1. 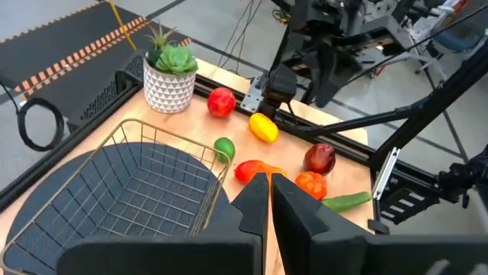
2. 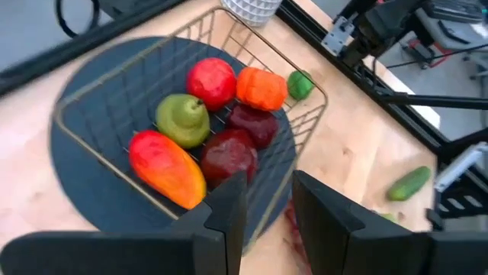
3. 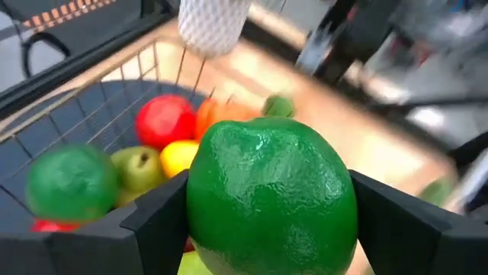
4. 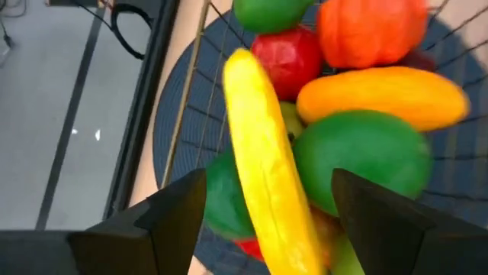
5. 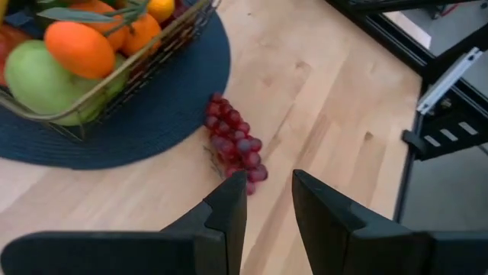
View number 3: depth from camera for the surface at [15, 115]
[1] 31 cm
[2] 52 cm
1

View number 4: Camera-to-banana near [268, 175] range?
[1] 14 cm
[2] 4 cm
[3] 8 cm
1

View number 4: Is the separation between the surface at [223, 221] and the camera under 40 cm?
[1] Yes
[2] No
1

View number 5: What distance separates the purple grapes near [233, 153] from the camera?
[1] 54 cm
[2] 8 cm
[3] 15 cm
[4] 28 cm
4

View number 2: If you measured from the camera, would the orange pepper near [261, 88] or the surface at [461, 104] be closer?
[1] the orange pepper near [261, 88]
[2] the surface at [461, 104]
1

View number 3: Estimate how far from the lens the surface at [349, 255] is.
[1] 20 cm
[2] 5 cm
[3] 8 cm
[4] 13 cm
3

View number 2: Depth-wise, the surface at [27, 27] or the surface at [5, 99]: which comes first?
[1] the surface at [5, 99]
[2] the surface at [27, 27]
1

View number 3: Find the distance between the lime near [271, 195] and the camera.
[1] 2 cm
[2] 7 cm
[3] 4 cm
2

